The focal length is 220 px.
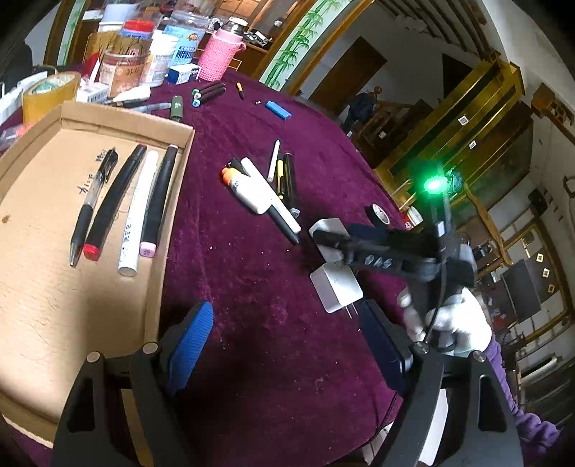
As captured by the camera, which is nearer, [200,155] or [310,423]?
[310,423]

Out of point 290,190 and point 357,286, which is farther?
point 290,190

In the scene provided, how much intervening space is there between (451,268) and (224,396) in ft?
0.670

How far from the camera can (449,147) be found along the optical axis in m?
1.601

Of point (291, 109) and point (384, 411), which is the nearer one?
point (384, 411)

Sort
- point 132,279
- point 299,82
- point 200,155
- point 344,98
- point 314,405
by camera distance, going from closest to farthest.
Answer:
point 132,279
point 314,405
point 200,155
point 299,82
point 344,98

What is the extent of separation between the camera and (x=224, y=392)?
0.416ft

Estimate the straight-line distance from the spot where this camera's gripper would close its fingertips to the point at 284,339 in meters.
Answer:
0.070

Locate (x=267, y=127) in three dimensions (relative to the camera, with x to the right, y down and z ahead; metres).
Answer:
(-0.038, -0.236, 0.413)

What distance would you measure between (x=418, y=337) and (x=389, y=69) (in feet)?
18.750

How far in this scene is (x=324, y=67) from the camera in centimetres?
350.6

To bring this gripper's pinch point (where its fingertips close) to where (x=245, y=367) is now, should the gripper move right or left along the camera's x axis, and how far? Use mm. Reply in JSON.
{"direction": "left", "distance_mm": 31}

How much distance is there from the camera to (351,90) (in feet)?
13.169

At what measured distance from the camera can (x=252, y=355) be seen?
15.6 centimetres

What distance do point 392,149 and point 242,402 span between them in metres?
3.539

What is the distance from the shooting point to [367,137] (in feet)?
10.099

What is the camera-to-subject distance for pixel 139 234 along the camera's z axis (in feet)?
0.459

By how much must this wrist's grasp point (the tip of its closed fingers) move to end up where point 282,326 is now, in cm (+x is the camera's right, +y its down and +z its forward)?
(-0.3, 4.0, 5.5)

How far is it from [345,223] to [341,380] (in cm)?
23.8

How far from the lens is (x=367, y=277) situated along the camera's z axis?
29.7 cm

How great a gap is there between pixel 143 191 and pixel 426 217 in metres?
0.244

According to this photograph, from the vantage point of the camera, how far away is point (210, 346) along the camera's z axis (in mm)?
143

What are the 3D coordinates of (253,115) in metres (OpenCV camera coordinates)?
(-0.069, -0.269, 0.414)

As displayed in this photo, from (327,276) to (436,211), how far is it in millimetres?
124

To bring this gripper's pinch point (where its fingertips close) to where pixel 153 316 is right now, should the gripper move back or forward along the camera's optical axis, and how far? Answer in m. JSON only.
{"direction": "back", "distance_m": 0.028}

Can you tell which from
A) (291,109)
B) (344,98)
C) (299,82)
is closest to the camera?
(291,109)

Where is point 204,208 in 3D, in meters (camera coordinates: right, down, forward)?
(-0.083, -0.033, 0.211)
